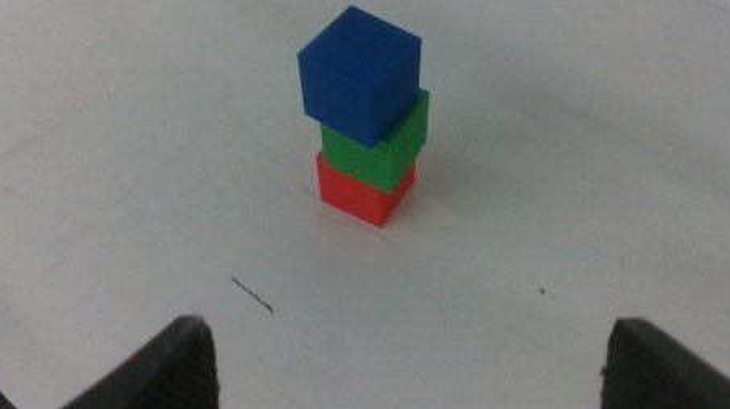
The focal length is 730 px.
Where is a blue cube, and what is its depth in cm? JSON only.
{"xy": [361, 59], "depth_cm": 40.2}
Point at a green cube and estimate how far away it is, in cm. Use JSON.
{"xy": [379, 164], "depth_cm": 44.9}
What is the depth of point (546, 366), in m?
0.45
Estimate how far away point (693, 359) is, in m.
0.10
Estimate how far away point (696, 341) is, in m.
0.46
